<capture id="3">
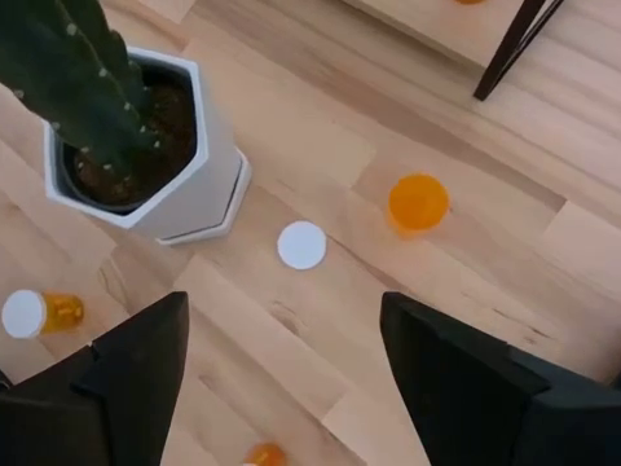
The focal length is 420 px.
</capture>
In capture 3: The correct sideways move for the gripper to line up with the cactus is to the left.
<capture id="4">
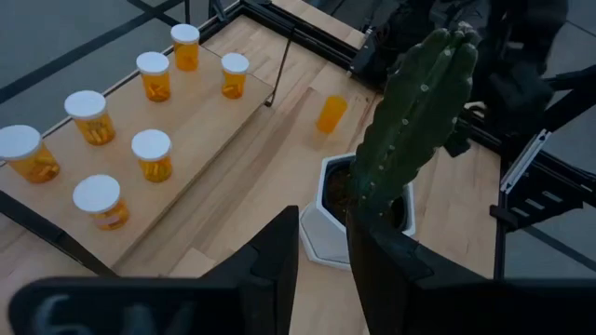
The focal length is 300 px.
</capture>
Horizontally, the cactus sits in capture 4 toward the right.
